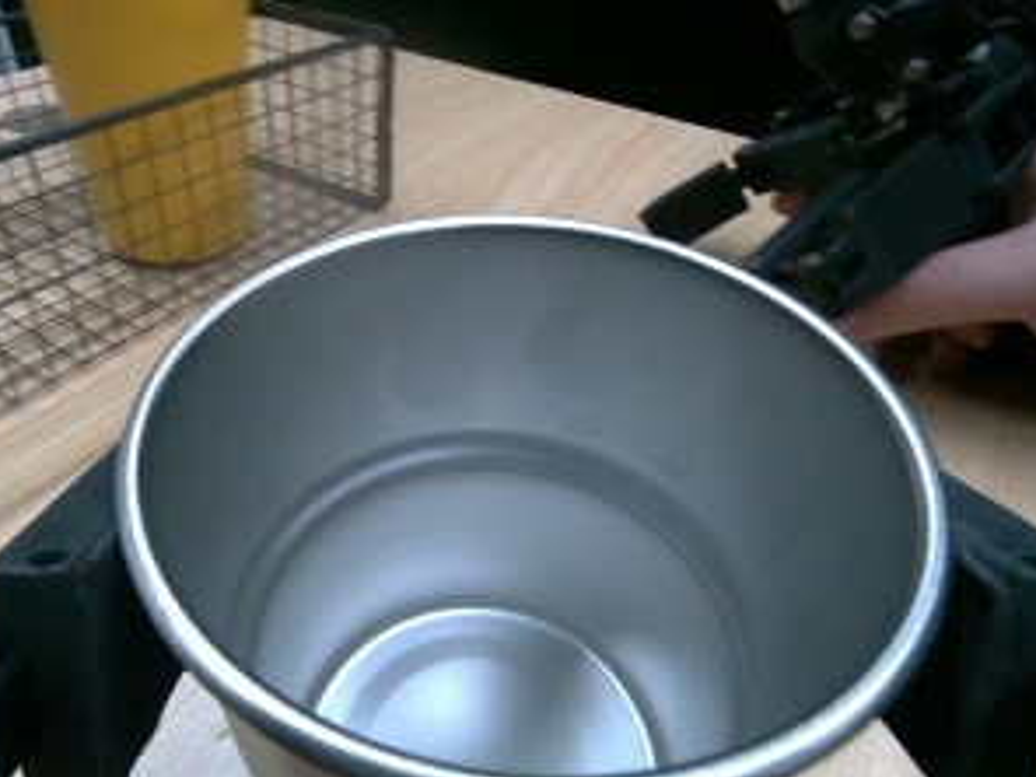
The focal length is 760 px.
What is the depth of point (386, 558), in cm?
12.0
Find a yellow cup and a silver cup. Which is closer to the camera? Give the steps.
Yellow cup: pixel (127, 50), depth ≈ 24.8 cm
Silver cup: pixel (530, 498), depth ≈ 11.8 cm
Compare the depths: 11.8 < 24.8
Answer: silver cup
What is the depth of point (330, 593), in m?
0.115
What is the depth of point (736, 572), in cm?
9.5
